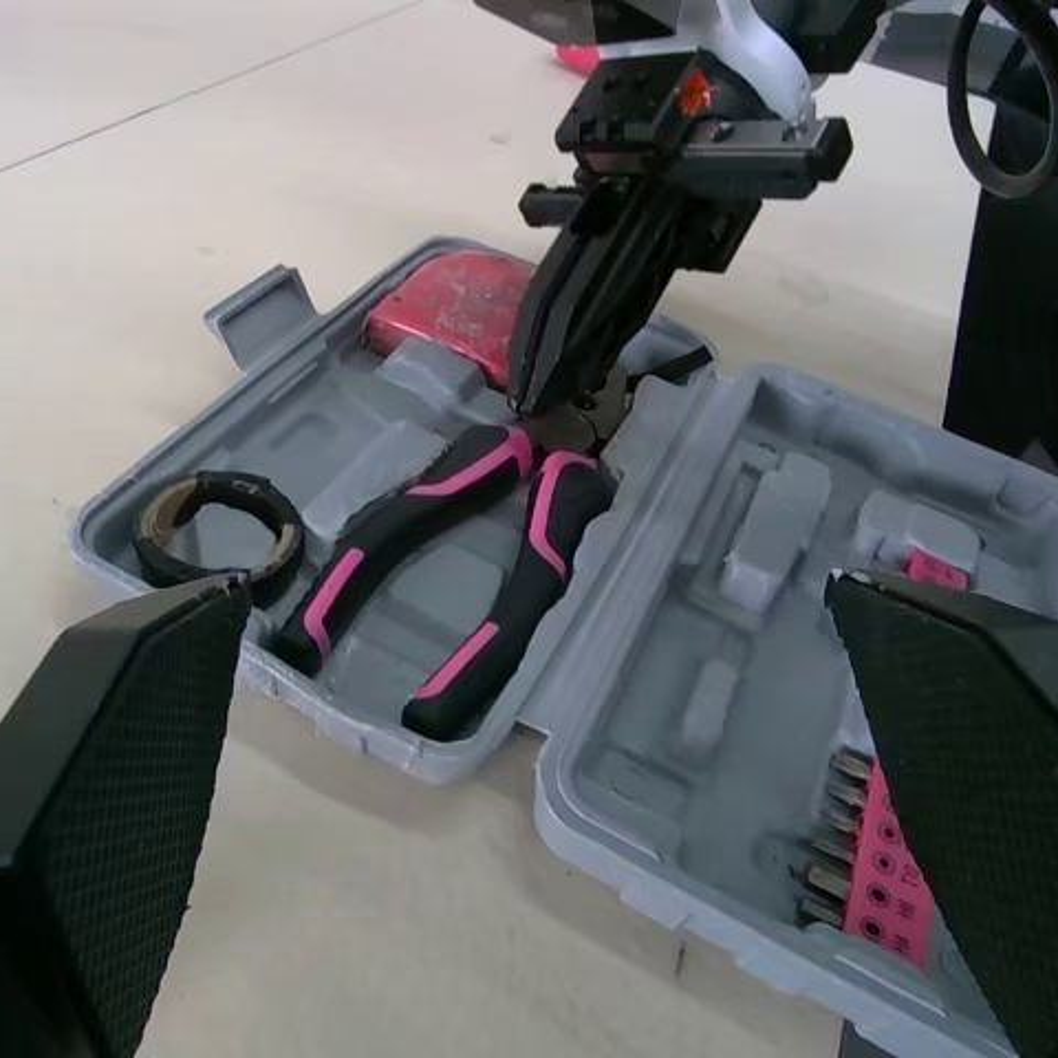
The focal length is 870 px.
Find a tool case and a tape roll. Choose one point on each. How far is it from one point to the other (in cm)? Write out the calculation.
Tool case: pixel (653, 748), depth ≈ 20.3 cm
Tape roll: pixel (289, 532), depth ≈ 22.8 cm
Offset in the image plane ≈ 10.3 cm
Depth offset = 22.8 − 20.3 = 2.5 cm
Total distance = √(offset in the image plane² + depth offset²) = √(10.3² + 2.5²) = 10.6 cm
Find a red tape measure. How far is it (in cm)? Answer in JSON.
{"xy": [457, 300], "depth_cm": 30.4}
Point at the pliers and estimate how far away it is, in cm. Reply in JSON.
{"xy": [397, 523], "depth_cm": 23.2}
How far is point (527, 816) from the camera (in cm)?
19.7
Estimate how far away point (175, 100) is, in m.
0.449
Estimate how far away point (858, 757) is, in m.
0.205
